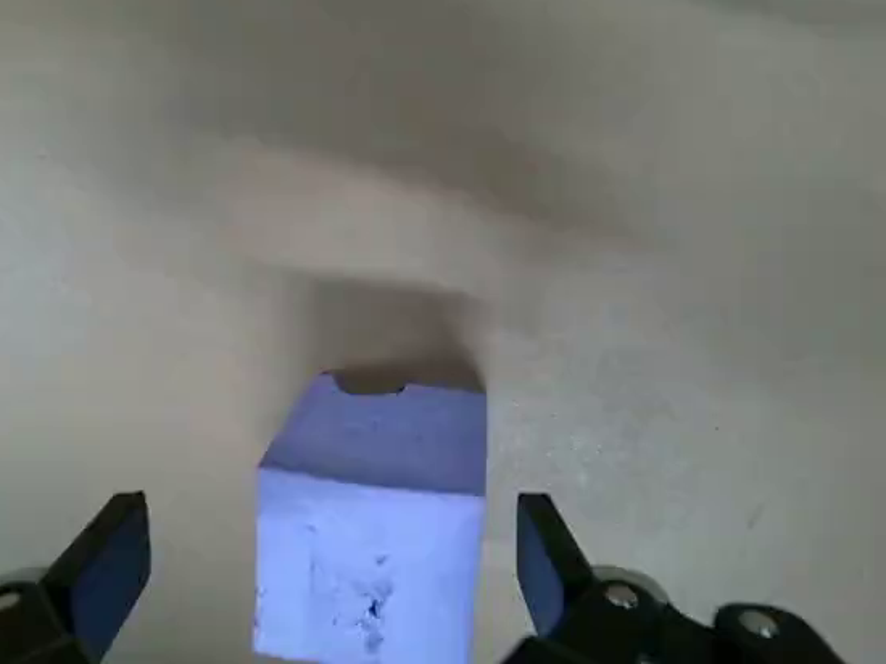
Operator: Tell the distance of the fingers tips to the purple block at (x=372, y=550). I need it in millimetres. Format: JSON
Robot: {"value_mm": 16}
